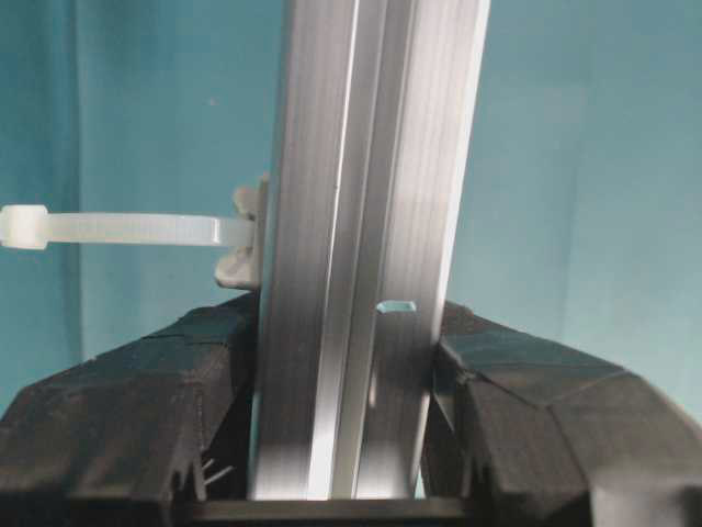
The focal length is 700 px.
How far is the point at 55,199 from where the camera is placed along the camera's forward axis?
47.4 cm

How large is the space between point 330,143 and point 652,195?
429mm

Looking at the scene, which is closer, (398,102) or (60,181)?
(398,102)

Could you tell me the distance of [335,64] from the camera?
104 millimetres

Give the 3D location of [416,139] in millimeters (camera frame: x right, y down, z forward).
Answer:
(12, -18, 107)

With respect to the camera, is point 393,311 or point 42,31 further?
point 42,31

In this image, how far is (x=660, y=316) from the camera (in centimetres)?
49.1

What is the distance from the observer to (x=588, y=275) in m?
0.486

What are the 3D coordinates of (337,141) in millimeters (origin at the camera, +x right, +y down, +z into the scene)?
(0, -18, 106)

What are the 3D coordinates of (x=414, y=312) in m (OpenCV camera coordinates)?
(0.012, 0.008, 0.111)

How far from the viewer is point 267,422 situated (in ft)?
0.373

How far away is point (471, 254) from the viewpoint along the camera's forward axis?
19.05 inches

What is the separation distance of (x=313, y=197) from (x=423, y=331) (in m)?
0.028

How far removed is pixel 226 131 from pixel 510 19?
20.1 centimetres

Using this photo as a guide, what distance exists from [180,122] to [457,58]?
38.7 cm

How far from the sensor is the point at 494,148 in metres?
0.470

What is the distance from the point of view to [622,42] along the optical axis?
1.500 ft

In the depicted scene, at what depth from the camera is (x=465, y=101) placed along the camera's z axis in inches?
4.20

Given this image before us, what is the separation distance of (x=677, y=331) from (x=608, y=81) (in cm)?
18.2

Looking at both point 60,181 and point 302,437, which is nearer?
point 302,437
